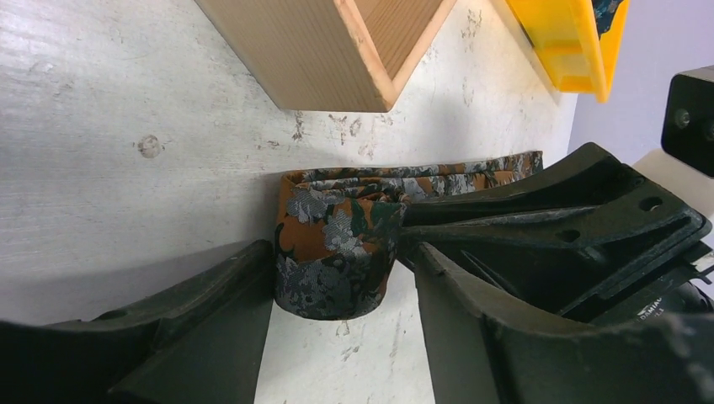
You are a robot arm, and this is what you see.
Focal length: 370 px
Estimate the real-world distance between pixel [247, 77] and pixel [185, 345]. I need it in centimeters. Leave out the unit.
9.5
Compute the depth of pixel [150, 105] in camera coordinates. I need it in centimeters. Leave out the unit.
10.8
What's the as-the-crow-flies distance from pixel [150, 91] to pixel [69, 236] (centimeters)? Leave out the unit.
4.7
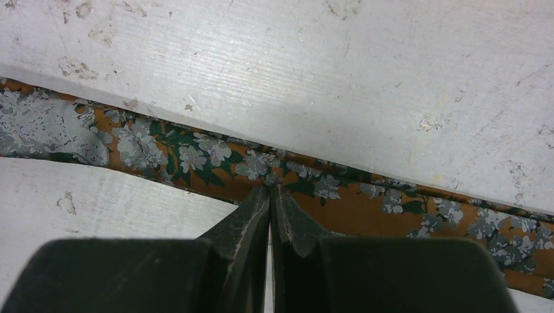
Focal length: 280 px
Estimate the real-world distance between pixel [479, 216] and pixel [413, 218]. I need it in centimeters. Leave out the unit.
4.0
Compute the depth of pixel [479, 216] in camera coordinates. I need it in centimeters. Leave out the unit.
16.0
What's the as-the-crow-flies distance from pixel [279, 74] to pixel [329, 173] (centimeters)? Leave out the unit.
6.2
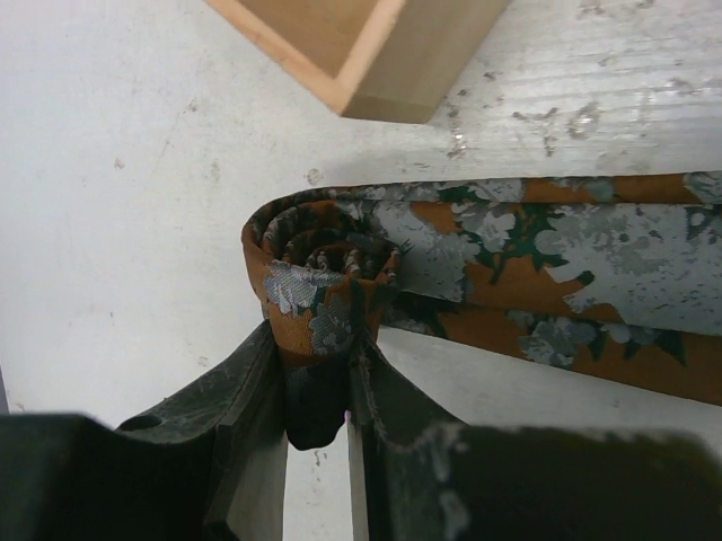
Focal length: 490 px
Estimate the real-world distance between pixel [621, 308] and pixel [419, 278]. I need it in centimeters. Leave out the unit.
6.0
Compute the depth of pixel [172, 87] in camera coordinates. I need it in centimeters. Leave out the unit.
23.3
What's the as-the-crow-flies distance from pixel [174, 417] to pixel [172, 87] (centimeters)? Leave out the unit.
20.4
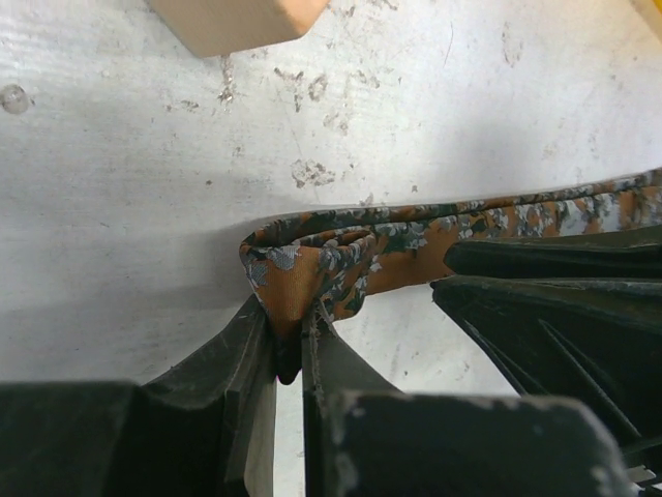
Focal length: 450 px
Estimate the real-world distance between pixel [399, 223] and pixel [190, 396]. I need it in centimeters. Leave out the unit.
15.6
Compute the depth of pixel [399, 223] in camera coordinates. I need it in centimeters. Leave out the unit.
21.0
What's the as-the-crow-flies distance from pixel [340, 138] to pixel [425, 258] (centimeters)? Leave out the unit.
7.6
